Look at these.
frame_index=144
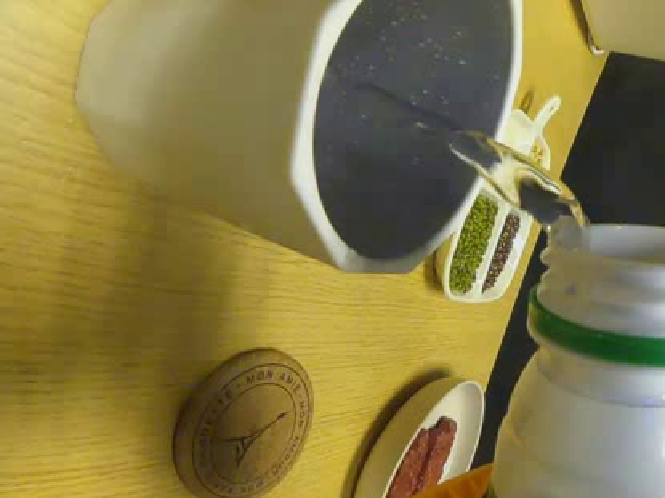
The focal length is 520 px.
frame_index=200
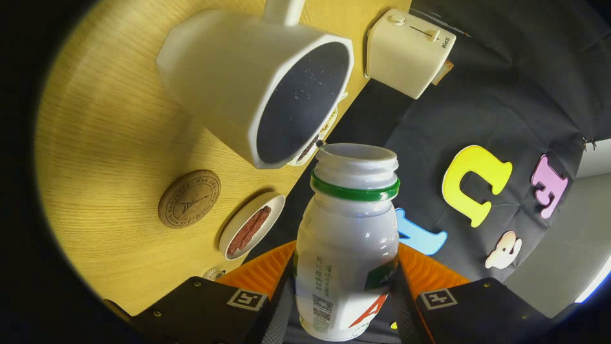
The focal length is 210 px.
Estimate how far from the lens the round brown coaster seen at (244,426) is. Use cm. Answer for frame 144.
21.9 cm
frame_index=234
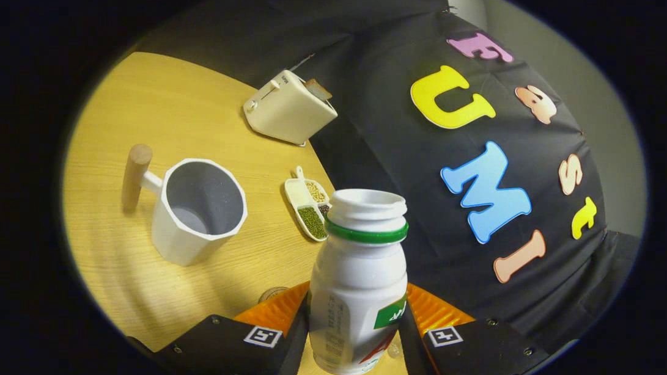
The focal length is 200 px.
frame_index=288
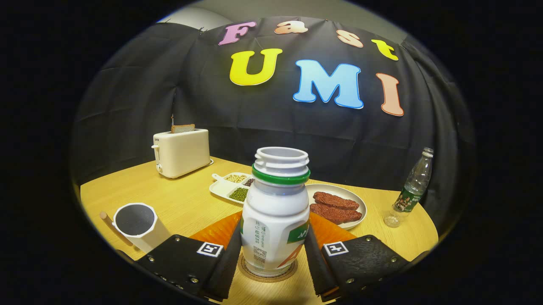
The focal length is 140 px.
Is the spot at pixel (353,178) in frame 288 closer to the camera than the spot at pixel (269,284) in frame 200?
nope
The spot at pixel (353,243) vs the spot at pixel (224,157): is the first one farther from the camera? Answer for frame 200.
nope
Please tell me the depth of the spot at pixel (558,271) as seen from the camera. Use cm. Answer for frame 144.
7.7 cm
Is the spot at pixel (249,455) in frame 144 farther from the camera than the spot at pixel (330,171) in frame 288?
nope
